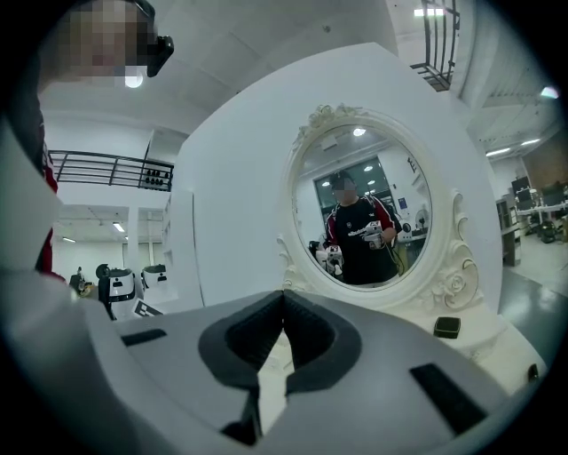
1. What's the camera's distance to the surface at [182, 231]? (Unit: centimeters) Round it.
123 cm
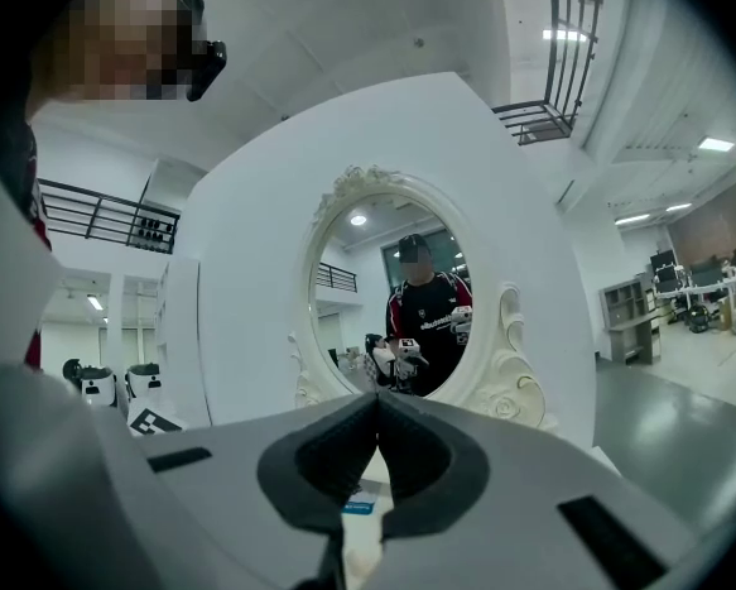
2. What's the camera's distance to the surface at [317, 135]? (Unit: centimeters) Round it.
69 cm
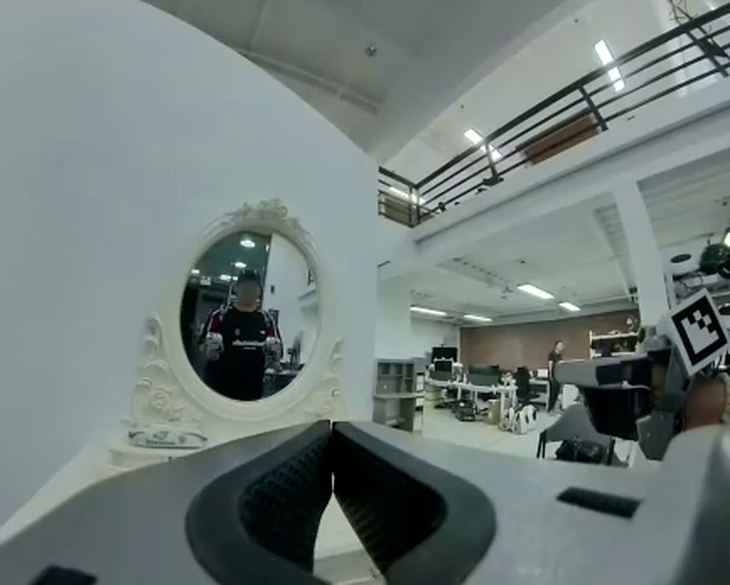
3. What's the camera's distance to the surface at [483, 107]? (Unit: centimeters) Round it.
391 cm
